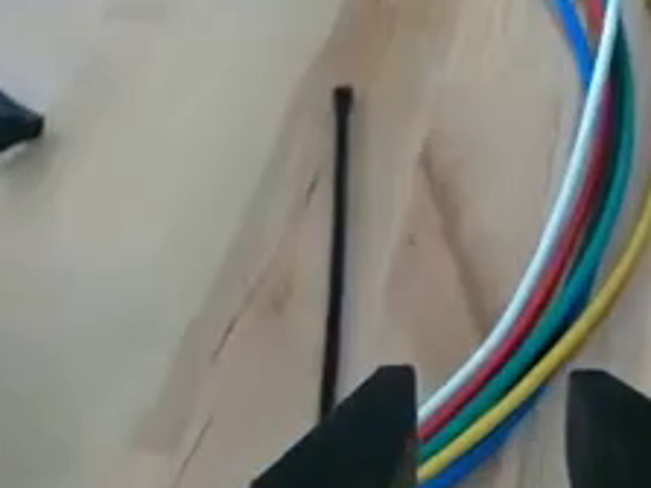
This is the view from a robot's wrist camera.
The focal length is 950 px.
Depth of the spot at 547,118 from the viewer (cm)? Approximately 34.8 cm.
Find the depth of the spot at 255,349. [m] The spot at 255,349 sits about 0.299 m away.
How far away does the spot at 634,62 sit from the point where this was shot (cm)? Maybe 36.2 cm.
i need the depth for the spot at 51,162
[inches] 13.6 in, roughly.
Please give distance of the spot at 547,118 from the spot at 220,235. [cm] Straight line: 12.8 cm.
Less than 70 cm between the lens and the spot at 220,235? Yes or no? yes
